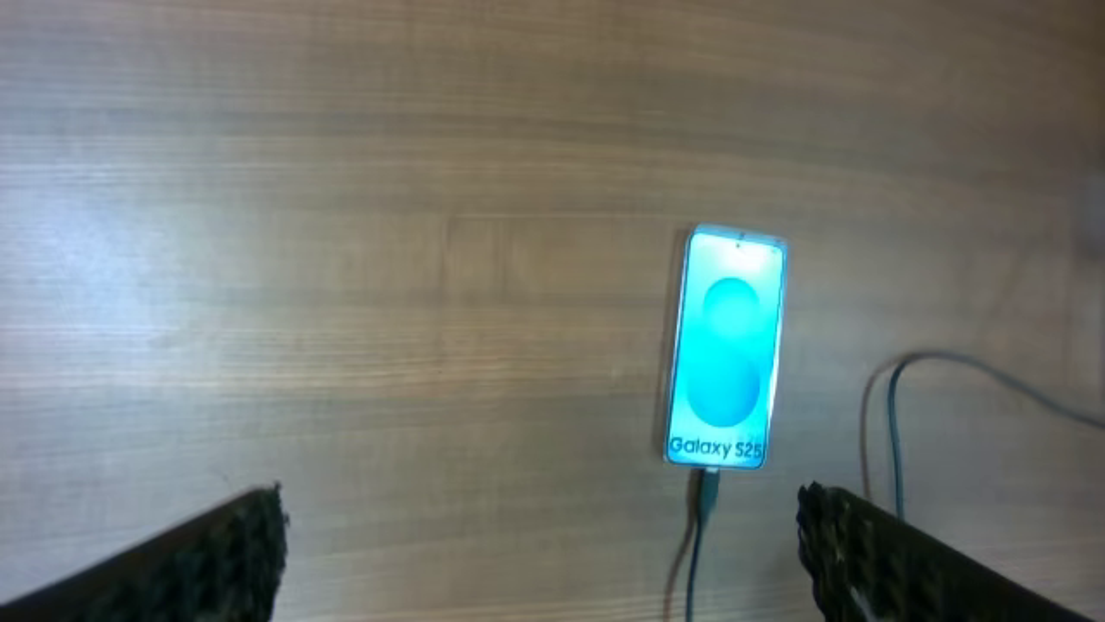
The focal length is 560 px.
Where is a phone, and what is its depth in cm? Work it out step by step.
Pixel: (734, 260)
Edge pixels: (712, 466), (741, 229)
Span in pixels = sqrt((741 - 712)^2 + (466 - 229)^2) = 239 px
Real span ≈ 15.1 cm
Distance from the camera = focal length * real span / span in pixels = 560 * 15.1 / 239 = 35.4 cm
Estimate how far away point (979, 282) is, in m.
0.412
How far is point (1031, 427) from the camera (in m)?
0.423
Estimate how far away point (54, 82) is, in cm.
27.5
